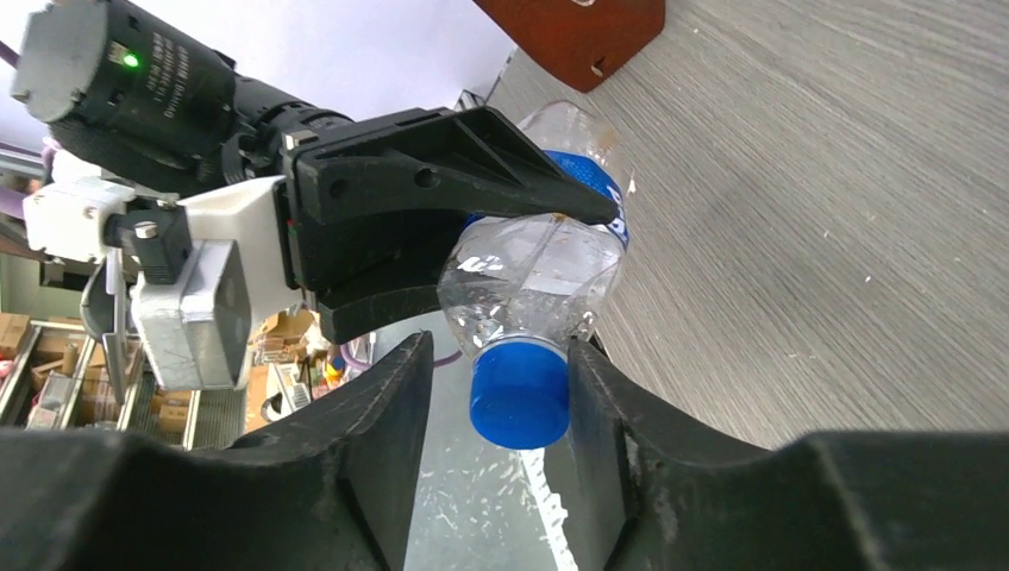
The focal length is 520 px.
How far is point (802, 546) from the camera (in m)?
0.034
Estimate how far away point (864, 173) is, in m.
0.275
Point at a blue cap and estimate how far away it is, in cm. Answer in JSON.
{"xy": [520, 416], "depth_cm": 14.2}
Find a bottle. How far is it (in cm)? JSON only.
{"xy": [531, 274], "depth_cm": 17.9}
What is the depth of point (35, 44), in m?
0.189
